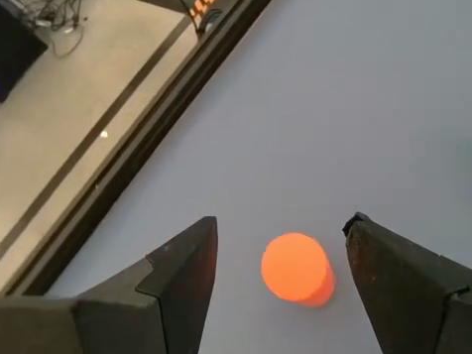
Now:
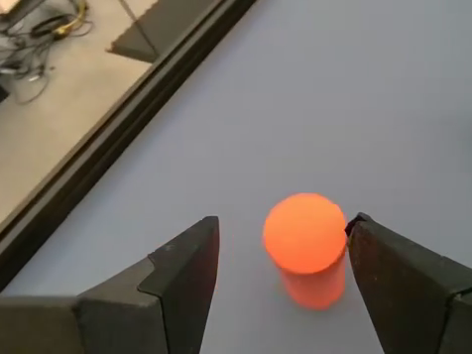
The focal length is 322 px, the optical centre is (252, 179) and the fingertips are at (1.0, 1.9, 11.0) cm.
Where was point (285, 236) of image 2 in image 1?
[277, 268]
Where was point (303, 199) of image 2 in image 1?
[293, 240]
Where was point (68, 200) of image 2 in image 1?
[109, 199]
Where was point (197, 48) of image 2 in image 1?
[228, 36]
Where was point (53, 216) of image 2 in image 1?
[97, 213]
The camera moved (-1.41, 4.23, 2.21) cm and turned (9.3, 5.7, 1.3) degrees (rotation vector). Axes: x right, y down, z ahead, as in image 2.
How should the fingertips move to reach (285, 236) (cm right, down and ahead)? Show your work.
Match in image 1: (277, 268)
Lens distortion: small
Corrected for the turn = (277, 268) rotated by (-9.3, -5.7, -1.3) degrees = (248, 327)
Shift in y = 327 - 236 = 91 px
Pixels from centre = 327 - 179 = 148 px
Depth = (focal length × move down - pixels from centre × move ahead) / shift = (322 × 4.23 - 148 × 2.21) / 91 = (1362.06 - 327.08) / 91 = 1034.98 / 91 = 11.4 cm
Right of the camera = (x - centre x) × depth / focal length = (285 - 252) × 11.4 / 322 = 1.2 cm
Down from the camera = (y - centre y) × depth / focal length = (236 - 179) × 11.4 / 322 = 2.0 cm
Offset = (right, down, depth) - fingertips = (1.2, 2.0, 11.4) - (1.0, 1.9, 11.0) = (0.2, 0.1, 0.4) cm
If I closed now, would that point be between the fingertips? yes
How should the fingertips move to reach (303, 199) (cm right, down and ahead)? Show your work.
Match in image 1: (293, 240)
Lens distortion: small
Corrected for the turn = (293, 240) rotated by (-9.3, -5.7, -1.3) degrees = (264, 295)
Shift in y = 295 - 199 = 96 px
Pixels from centre = 295 - 179 = 116 px
Depth = (focal length × move down - pixels from centre × move ahead) / shift = (322 × 4.23 - 116 × 2.21) / 96 = (1362.06 - 256.36) / 96 = 1105.7 / 96 = 11.5 cm
Right of the camera = (x - centre x) × depth / focal length = (303 - 252) × 11.5 / 322 = 1.8 cm
Down from the camera = (y - centre y) × depth / focal length = (199 - 179) × 11.5 / 322 = 0.7 cm
Offset = (right, down, depth) - fingertips = (1.8, 0.7, 11.5) - (1.0, 1.9, 11.0) = (0.8, -1.2, 0.5) cm
If I closed now, would that point be between the fingertips? maybe
